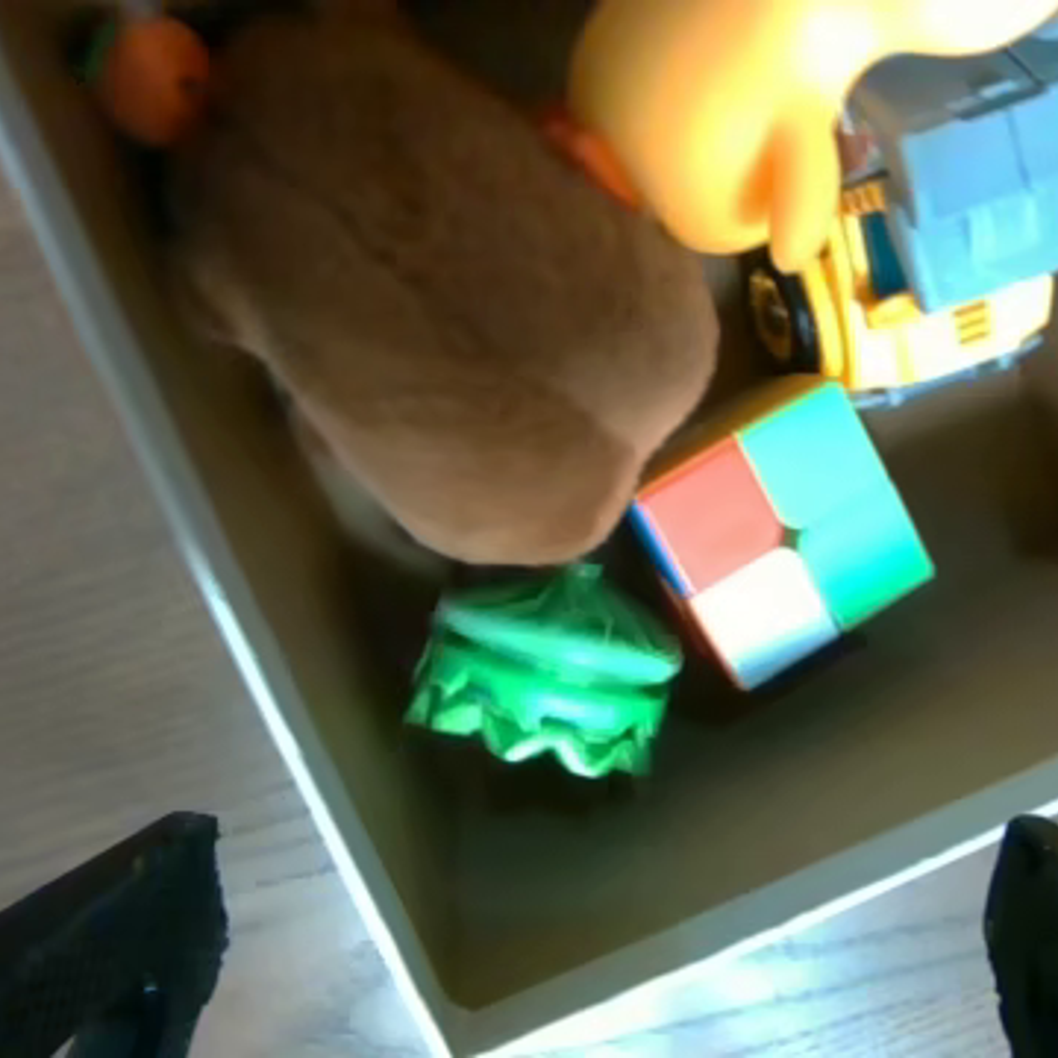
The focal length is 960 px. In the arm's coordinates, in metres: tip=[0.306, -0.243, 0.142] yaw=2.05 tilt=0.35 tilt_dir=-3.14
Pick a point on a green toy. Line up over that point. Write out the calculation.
Green toy: at (536, 677)
Spot straight below the gripper: (504, 628)
Offset right in the picture ≈ 0.006 m
Offset up in the picture ≈ -0.010 m
Picture right, in the arm's axes = (cos(yaw), sin(yaw)) = (cos(2.05), sin(2.05)) = (-0.461, 0.887)
Picture up, in the arm's axes = (-sin(yaw), cos(yaw)) = (-0.887, -0.461)
Move = offset right × picture right + offset up × picture up = 0.006 × (-0.461, 0.887) + (-0.010) × (-0.887, -0.461) = (0.006, 0.010) m
Target = tip + move = (0.306, -0.243) + (0.006, 0.010) = (0.312, -0.233) m
Length of the move = √(0.006² + 0.010²) = 0.012 m
Lined up before moving (within 0.02 m)? 0.012 < 0.02, so yes
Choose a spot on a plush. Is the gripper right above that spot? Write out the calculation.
Plush: at (454, 324)
Spot straight below the gripper: (504, 628)
Offset right in the picture ≈ -0.010 m
Offset up in the picture ≈ 0.058 m
Picture right, in the arm's axes = (cos(yaw), sin(yaw)) = (cos(2.05), sin(2.05)) = (-0.461, 0.887)
Picture up, in the arm's axes = (-sin(yaw), cos(yaw)) = (-0.887, -0.461)
Move = offset right × picture right + offset up × picture up = -0.010 × (-0.461, 0.887) + 0.058 × (-0.887, -0.461) = (-0.047, -0.036) m
Target = tip + move = (0.306, -0.243) + (-0.047, -0.036) = (0.259, -0.279) m
Length of the move = √((-0.047)² + (-0.036)²) = 0.059 m
Lined up (within 0.02 m)? 0.059 ≥ 0.02, so no
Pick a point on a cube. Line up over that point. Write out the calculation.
Cube: at (780, 530)
Spot straight below the gripper: (504, 628)
Offset right in the picture ≈ 0.055 m
Offset up in the picture ≈ 0.020 m
Picture right, in the arm's axes = (cos(yaw), sin(yaw)) = (cos(2.05), sin(2.05)) = (-0.461, 0.887)
Picture up, in the arm's axes = (-sin(yaw), cos(yaw)) = (-0.887, -0.461)
Move = offset right × picture right + offset up × picture up = 0.055 × (-0.461, 0.887) + 0.020 × (-0.887, -0.461) = (-0.043, 0.040) m
Target = tip + move = (0.306, -0.243) + (-0.043, 0.040) = (0.263, -0.203) m
Length of the move = √((-0.043)² + 0.040²) = 0.059 m
Lined up before moving (within 0.02 m)? 0.059 ≥ 0.02, so no
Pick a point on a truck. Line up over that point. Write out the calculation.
Truck: at (956, 218)
Spot straight below the gripper: (504, 628)
Offset right in the picture ≈ 0.079 m
Offset up in the picture ≈ 0.078 m
Picture right, in the arm's axes = (cos(yaw), sin(yaw)) = (cos(2.05), sin(2.05)) = (-0.461, 0.887)
Picture up, in the arm's axes = (-sin(yaw), cos(yaw)) = (-0.887, -0.461)
Move = offset right × picture right + offset up × picture up = 0.079 × (-0.461, 0.887) + 0.078 × (-0.887, -0.461) = (-0.106, 0.034) m
Target = tip + move = (0.306, -0.243) + (-0.106, 0.034) = (0.200, -0.209) m
Length of the move = √((-0.106)² + 0.034²) = 0.111 m
Lined up before moving (within 0.02 m)? 0.111 ≥ 0.02, so no
